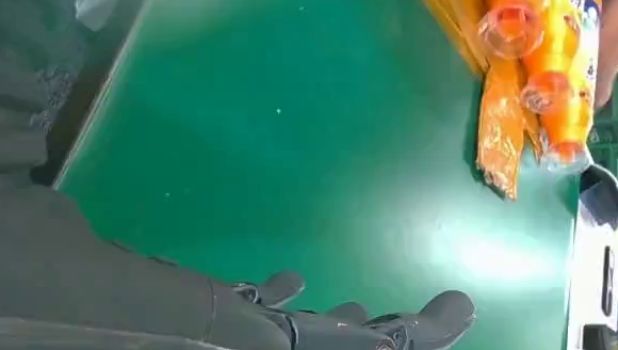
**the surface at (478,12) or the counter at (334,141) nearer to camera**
The counter at (334,141).

